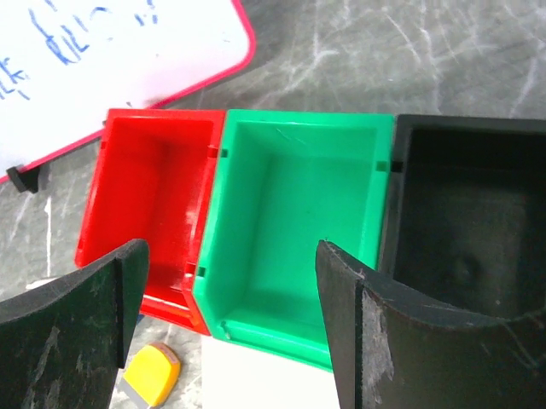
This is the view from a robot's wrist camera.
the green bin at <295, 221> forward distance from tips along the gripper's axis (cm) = 12
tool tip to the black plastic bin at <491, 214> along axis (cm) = 9
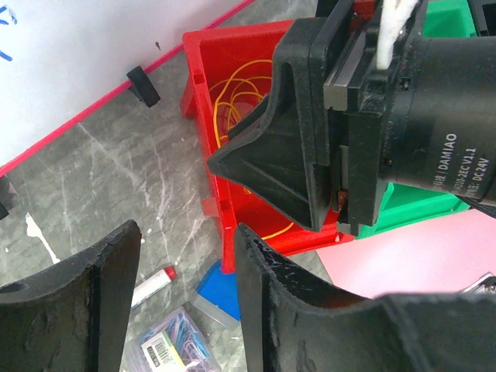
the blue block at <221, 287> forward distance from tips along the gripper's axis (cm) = 3
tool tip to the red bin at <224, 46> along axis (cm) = 16
